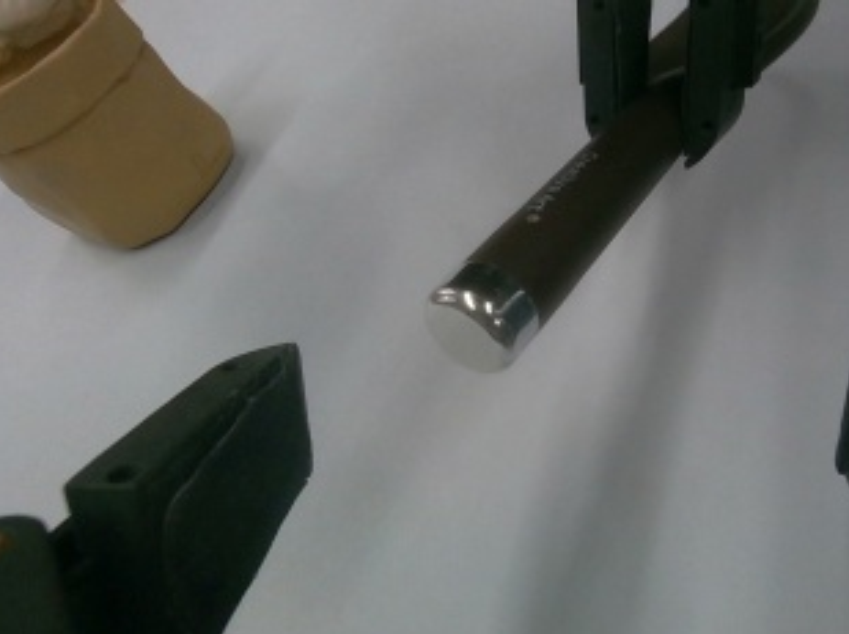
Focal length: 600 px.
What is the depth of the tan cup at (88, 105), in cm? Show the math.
Actual size ≈ 7.4 cm
Edge pixels: (9, 185), (149, 45)
Apparent size = √((149 - 9)² + (185 - 45)²) = 198 px
Depth = focal length · actual size / apparent size = 600 · 7.4 / 198 = 22.4 cm
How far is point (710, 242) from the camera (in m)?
0.210
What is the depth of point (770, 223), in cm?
21.0
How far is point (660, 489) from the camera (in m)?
0.168
